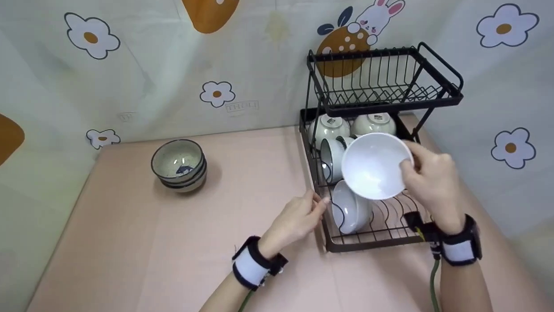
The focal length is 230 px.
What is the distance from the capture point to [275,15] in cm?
46.8

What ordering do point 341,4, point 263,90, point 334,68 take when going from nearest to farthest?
point 341,4 < point 334,68 < point 263,90

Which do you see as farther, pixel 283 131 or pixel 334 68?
pixel 283 131

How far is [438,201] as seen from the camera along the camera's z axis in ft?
1.060

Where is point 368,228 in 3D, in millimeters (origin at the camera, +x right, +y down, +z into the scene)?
(202, 158, 510)

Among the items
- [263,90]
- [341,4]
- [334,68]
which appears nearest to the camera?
[341,4]

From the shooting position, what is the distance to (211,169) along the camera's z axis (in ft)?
2.142

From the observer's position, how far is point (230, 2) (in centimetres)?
41.0

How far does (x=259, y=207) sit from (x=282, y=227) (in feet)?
0.647

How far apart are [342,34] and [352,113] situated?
224mm

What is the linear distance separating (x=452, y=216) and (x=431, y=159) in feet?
0.272

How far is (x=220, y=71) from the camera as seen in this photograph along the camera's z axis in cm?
54.7

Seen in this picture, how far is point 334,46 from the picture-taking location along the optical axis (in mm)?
541

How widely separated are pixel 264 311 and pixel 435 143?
2.127ft

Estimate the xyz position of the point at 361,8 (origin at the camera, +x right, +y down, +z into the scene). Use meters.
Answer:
(0.175, -0.305, 0.477)

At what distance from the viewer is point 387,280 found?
0.461 meters

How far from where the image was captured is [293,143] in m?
0.702

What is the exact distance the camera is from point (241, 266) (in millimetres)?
364

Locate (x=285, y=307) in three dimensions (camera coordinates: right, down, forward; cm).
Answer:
(1.7, 28.4, 44.0)

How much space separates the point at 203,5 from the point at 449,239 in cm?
53.7

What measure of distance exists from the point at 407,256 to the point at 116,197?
710 millimetres

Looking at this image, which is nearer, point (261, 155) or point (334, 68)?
point (334, 68)
